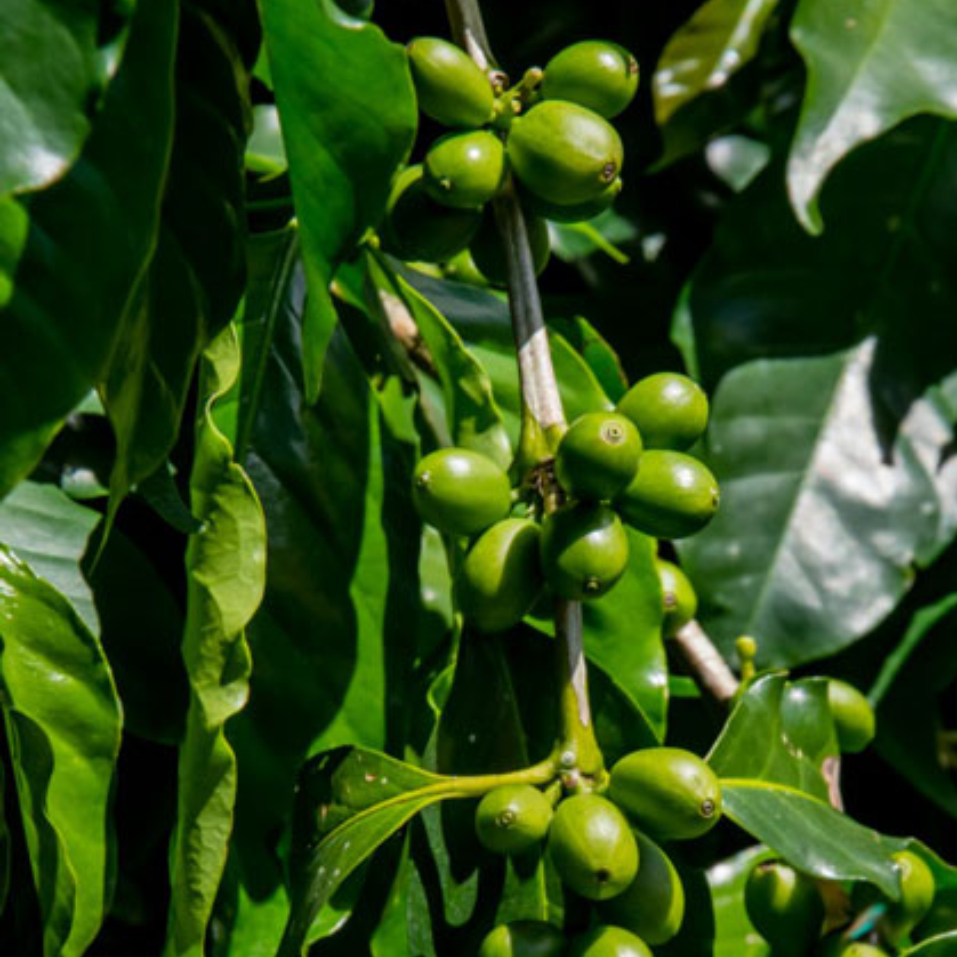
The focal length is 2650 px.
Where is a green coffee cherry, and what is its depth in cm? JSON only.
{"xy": [565, 151], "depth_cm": 36.8}
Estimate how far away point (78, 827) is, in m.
0.352
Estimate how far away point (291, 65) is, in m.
0.344
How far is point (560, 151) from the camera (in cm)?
36.8
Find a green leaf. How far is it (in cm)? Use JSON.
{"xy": [202, 745], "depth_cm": 34.3}
